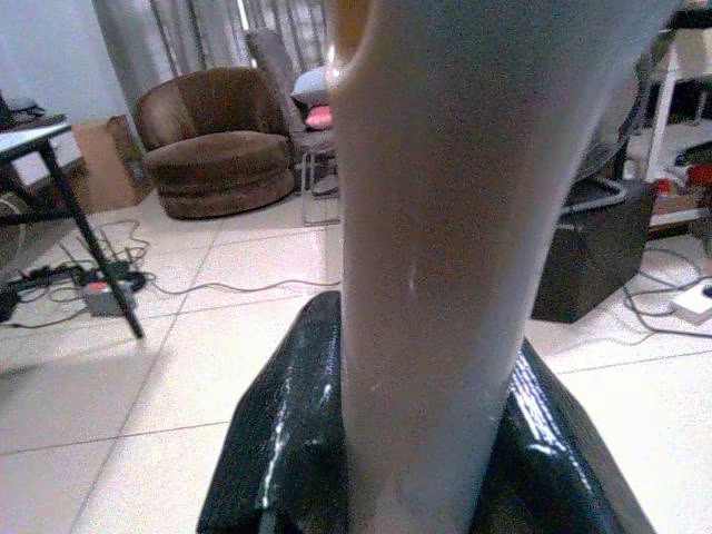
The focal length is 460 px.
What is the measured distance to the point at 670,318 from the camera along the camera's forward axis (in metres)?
1.138

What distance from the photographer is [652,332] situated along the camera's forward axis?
1109 mm

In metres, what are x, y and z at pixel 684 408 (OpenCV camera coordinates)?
(0.662, 0.291, 0.921)

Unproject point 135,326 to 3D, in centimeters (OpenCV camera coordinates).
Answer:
(-67.7, 18.4, 137.4)

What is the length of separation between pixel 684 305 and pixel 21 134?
5.557 feet

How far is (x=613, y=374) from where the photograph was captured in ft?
3.332

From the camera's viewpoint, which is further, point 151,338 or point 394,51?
point 151,338

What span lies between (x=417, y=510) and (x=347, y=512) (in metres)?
0.013

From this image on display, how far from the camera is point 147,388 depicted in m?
1.189

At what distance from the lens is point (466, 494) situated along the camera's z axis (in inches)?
2.37

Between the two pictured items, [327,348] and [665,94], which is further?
[665,94]

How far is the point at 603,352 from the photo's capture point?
107.8cm

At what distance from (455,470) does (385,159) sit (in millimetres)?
41

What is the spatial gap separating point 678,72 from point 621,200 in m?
0.377

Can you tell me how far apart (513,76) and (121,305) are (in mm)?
1478

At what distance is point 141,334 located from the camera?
54.84 inches

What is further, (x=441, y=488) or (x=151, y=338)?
(x=151, y=338)

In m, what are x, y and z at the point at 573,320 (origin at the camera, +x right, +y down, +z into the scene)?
(0.556, 0.143, 1.177)

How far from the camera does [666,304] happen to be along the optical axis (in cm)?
118.9

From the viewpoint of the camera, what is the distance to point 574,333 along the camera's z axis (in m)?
1.143
